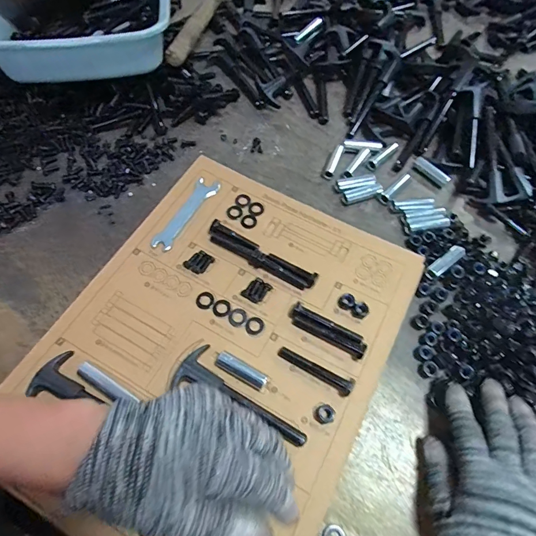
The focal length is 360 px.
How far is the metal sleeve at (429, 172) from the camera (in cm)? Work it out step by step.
Opposite edges: (414, 160), (447, 184)
Actual span across the line of sight: about 5.4 cm
Span in pixels = sqrt((447 - 414)^2 + (184 - 160)^2) = 41 px
Distance from the camera = focal length * actual span / span in pixels = 360 * 5.4 / 41 = 47.4 cm
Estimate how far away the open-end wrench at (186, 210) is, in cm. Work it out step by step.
Opposite edges: (216, 183), (163, 250)
Actual span across the line of sight: about 9.9 cm
Span in pixels = sqrt((216 - 163)^2 + (250 - 183)^2) = 85 px
Distance from the camera = focal length * actual span / span in pixels = 360 * 9.9 / 85 = 41.9 cm
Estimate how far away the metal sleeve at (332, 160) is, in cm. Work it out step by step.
Opposite edges: (341, 144), (325, 179)
Actual span across the line of sight: about 5.0 cm
Span in pixels = sqrt((341 - 325)^2 + (179 - 144)^2) = 38 px
Distance from the camera = focal length * actual span / span in pixels = 360 * 5.0 / 38 = 47.4 cm
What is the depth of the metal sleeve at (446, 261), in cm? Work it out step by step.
Opposite edges: (430, 274), (462, 247)
Actual span across the line of sight: about 4.8 cm
Span in pixels = sqrt((462 - 430)^2 + (274 - 247)^2) = 42 px
Distance from the camera = focal length * actual span / span in pixels = 360 * 4.8 / 42 = 41.1 cm
